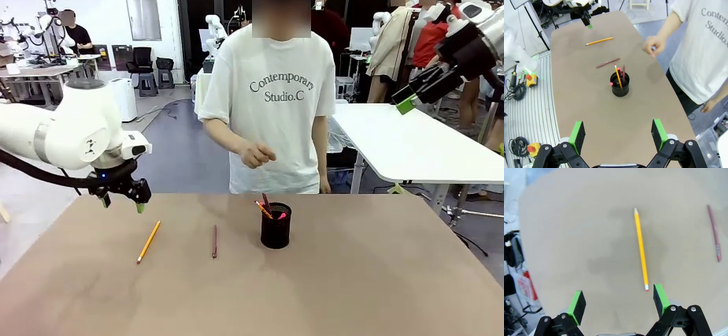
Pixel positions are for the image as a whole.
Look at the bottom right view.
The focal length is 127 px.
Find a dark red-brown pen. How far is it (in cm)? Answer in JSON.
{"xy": [714, 233], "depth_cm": 23.4}
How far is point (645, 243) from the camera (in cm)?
26.3
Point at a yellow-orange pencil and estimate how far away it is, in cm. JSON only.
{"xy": [640, 248], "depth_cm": 26.0}
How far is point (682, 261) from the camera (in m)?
0.258
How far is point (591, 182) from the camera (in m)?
0.257
